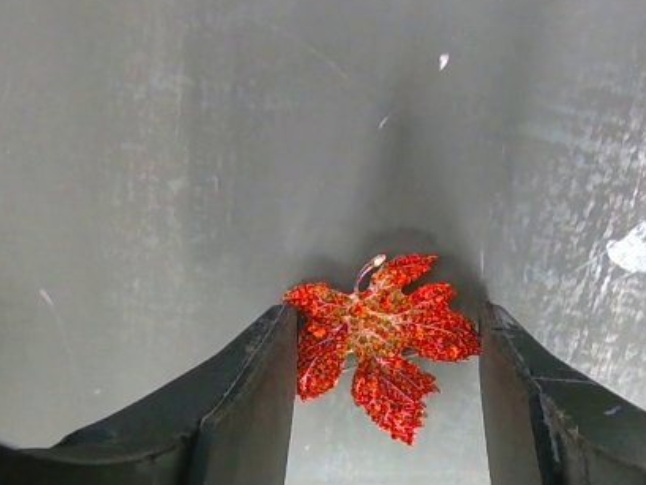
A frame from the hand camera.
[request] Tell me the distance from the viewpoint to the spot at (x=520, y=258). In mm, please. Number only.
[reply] 143
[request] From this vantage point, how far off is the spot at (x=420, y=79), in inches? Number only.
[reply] 5.2
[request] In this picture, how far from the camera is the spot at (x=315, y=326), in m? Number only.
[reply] 0.147
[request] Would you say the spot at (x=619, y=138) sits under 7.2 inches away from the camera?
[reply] Yes
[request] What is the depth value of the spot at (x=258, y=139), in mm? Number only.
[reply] 142
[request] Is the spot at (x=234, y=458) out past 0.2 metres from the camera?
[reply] No
